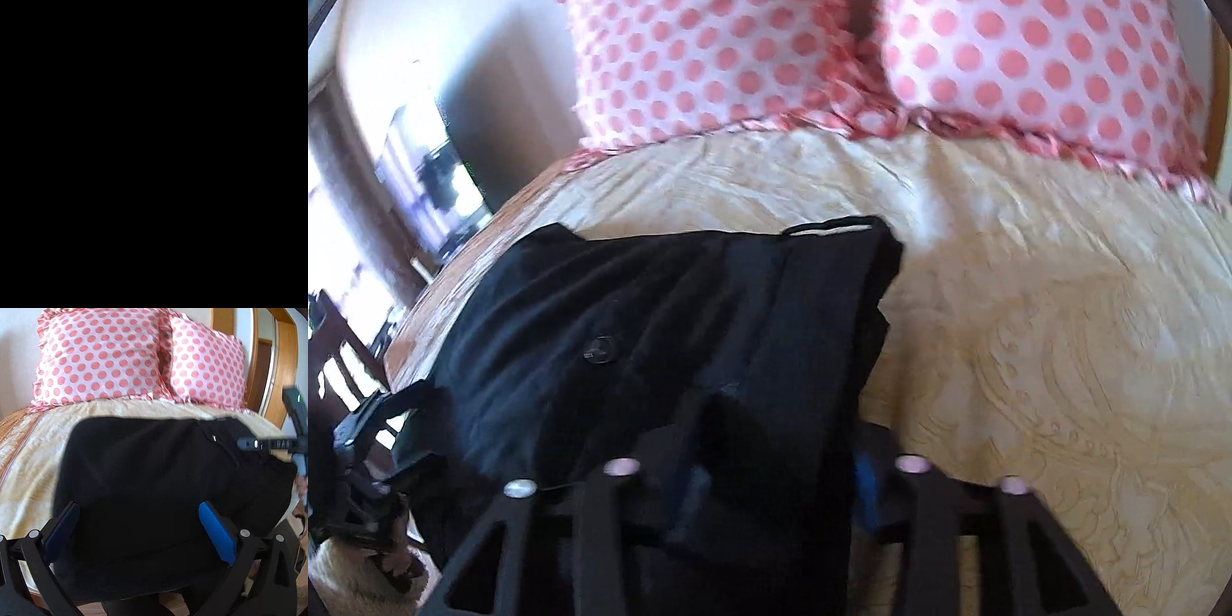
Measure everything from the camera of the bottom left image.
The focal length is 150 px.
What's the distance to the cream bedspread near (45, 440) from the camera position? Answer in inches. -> About 8.4in
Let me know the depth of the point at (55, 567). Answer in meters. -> About 0.069m
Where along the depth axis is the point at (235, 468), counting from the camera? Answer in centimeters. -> About 17.3cm
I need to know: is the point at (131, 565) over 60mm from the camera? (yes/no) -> Yes
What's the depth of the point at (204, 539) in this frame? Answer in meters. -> About 0.106m
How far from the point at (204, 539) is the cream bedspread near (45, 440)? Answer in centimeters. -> About 28.6cm
